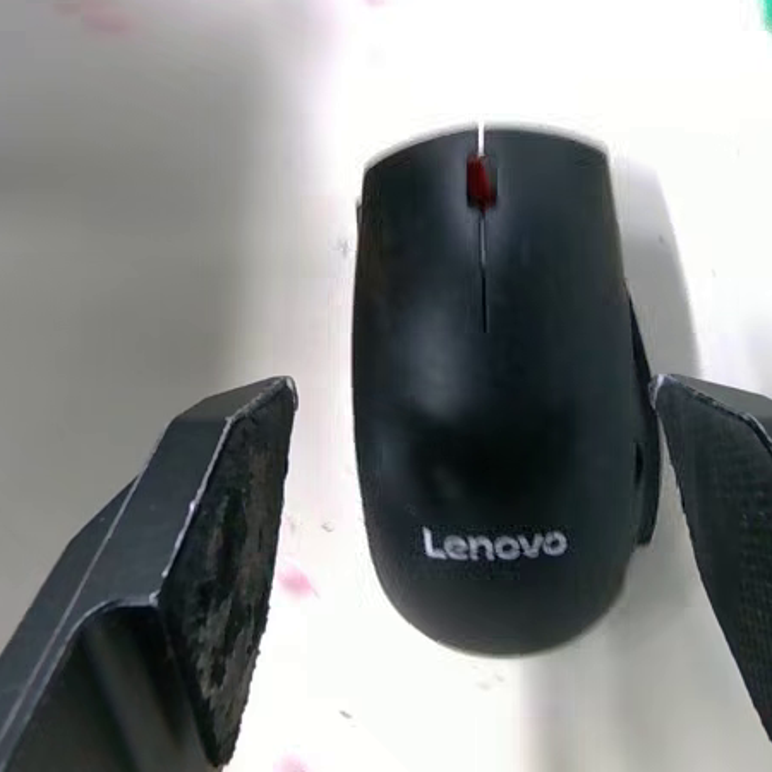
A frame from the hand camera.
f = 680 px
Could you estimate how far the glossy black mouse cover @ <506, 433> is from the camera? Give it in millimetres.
118 millimetres.

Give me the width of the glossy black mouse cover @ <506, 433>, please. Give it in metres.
0.066 metres.

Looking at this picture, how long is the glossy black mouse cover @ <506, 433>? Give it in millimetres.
102 millimetres.

